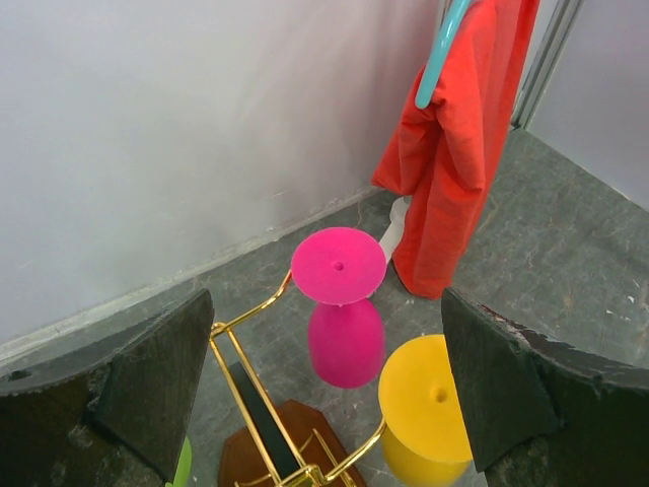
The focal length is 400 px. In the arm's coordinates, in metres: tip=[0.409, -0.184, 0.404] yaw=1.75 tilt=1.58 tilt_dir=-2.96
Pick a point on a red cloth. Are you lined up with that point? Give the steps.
Red cloth: pixel (440, 159)
Going straight down, the gripper lands at: (336, 478)
Error right in the image ≈ 0.111 m
Error up in the image ≈ 0.232 m
Image right, in the arm's axes = (cos(yaw), sin(yaw)) = (cos(1.75), sin(1.75)) = (-0.178, 0.984)
Image up, in the arm's axes = (-sin(yaw), cos(yaw)) = (-0.984, -0.178)
Move = error right × image right + error up × image up = 0.111 × (-0.178, 0.984) + 0.232 × (-0.984, -0.178) = (-0.248, 0.068) m
New position = tip + move = (0.409, -0.184) + (-0.248, 0.068) = (0.161, -0.116) m
Distance to move = √((-0.248)² + 0.068²) = 0.257 m
Lined up (within 0.02 m)? 0.257 ≥ 0.02, so no
